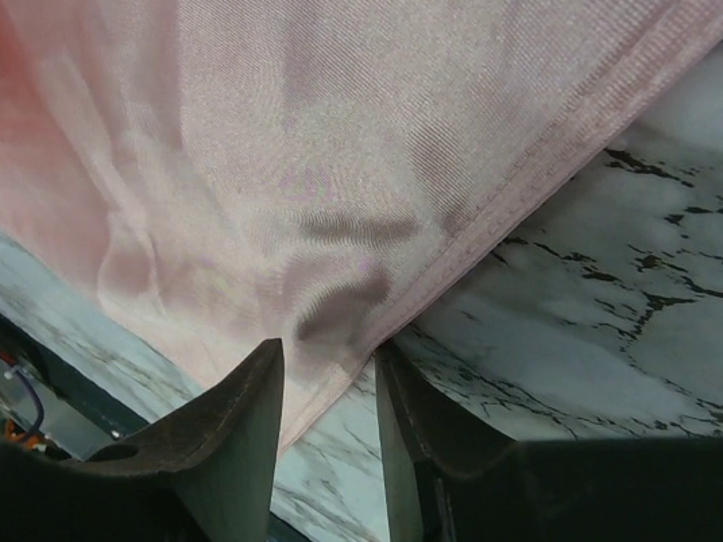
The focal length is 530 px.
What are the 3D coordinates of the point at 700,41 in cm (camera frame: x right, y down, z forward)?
(4.2, -2.8, 6.6)

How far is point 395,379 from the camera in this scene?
0.110m

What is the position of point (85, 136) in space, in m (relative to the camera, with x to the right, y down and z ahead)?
(-0.086, -0.042, 0.163)

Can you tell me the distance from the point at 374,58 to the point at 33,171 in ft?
0.553

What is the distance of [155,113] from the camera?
0.442 feet

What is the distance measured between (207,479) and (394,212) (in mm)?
63

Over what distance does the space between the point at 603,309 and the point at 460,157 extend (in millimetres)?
40

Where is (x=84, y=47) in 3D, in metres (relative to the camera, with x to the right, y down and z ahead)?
(-0.071, -0.058, 0.135)

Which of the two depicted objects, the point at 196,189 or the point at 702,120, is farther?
the point at 196,189

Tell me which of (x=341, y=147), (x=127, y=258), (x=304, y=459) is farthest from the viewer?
(x=304, y=459)

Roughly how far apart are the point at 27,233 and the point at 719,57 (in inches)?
10.24

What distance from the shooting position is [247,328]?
0.178 metres

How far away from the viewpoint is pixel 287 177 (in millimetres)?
122

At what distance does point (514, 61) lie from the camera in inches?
3.12

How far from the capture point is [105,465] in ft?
0.211

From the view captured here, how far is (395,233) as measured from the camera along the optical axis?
0.114 meters

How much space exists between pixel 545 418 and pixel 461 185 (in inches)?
2.70

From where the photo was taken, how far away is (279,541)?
41.2cm

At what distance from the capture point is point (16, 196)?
22.0 centimetres

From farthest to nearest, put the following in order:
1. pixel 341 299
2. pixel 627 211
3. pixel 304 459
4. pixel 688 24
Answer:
pixel 304 459 > pixel 341 299 > pixel 627 211 > pixel 688 24

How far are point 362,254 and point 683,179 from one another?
0.216 ft

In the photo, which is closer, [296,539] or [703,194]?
[703,194]
